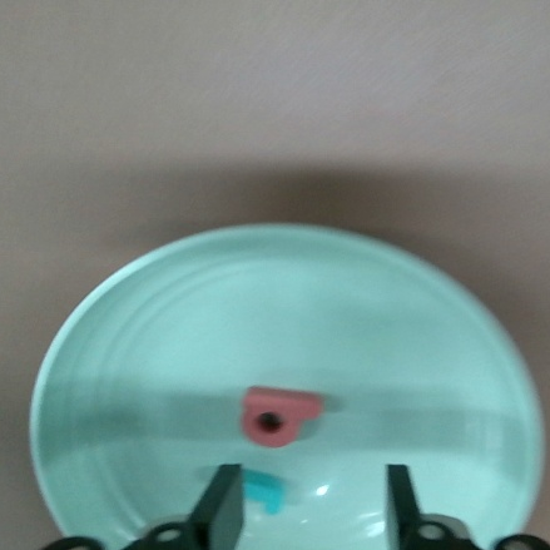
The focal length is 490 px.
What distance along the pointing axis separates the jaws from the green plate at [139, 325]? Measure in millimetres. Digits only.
26

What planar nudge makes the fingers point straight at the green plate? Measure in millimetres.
left 68, then up 53

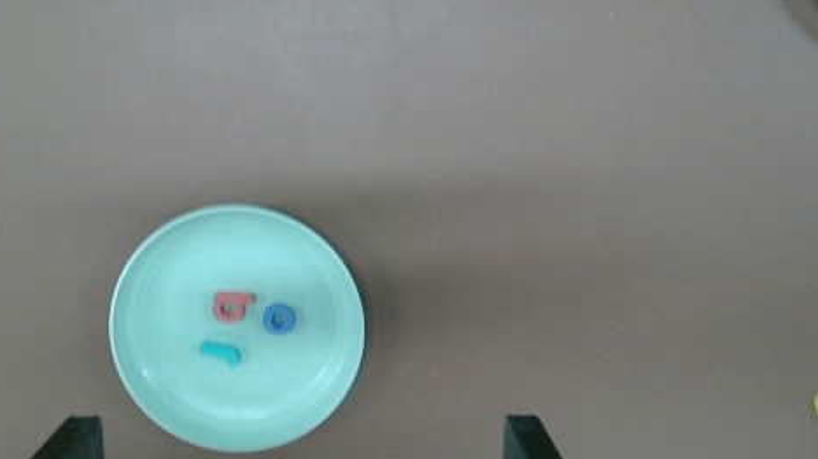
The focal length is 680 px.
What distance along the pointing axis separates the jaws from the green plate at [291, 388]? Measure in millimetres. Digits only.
375

